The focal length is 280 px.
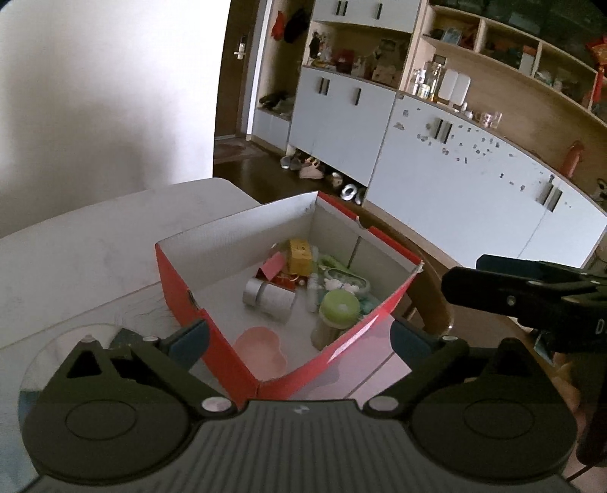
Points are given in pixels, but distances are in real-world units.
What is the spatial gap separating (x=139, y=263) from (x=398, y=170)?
177.6 cm

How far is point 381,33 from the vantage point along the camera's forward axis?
1.635 m

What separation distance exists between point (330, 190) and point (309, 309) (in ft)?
6.565

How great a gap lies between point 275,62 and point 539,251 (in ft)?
9.228

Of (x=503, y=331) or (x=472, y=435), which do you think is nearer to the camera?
(x=472, y=435)

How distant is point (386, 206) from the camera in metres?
1.988

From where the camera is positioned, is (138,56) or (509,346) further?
(138,56)

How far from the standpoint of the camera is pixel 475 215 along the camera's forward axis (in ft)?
4.982

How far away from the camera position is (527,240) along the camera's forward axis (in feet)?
4.267

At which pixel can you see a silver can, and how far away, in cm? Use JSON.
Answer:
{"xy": [264, 293], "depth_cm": 35.5}

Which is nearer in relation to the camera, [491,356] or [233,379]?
[491,356]

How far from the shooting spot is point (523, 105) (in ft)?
3.937

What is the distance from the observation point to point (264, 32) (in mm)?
2111

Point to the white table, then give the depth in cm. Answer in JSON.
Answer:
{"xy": [76, 247], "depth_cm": 38.9}

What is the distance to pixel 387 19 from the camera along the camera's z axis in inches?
52.93

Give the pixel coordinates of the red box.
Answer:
(228, 341)

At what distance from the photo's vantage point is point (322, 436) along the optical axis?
51 millimetres

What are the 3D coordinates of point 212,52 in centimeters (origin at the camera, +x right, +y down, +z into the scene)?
(-37.6, -85.9, 93.8)

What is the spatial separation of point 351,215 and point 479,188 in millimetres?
1466

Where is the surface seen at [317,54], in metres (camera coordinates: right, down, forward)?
(0.145, -1.728, 2.011)
